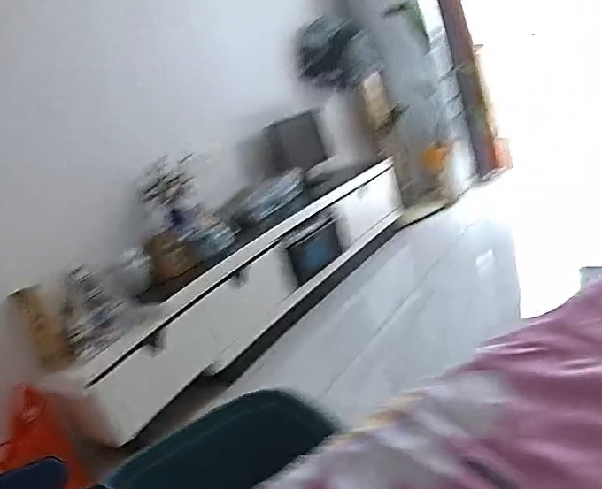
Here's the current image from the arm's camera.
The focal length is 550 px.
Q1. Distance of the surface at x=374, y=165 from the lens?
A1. 298 cm from the camera.

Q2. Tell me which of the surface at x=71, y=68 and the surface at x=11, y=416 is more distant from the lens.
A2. My answer is the surface at x=71, y=68.

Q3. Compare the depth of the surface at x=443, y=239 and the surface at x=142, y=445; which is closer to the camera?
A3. The surface at x=142, y=445 is closer.

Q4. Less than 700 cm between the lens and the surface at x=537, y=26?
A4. yes

